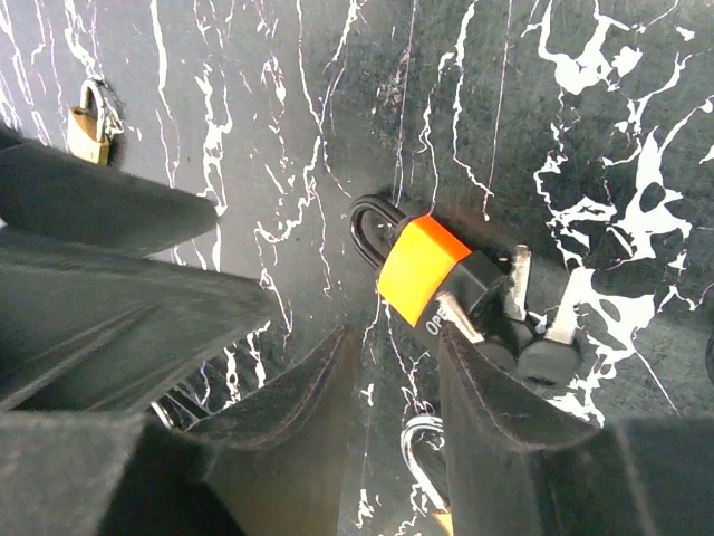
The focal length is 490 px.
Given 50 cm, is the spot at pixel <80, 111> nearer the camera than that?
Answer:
yes
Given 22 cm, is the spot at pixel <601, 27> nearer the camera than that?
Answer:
yes
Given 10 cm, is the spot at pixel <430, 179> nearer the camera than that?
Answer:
no
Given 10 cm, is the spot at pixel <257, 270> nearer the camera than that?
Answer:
no
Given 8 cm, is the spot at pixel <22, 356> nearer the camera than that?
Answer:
no
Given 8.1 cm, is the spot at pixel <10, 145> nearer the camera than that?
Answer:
no
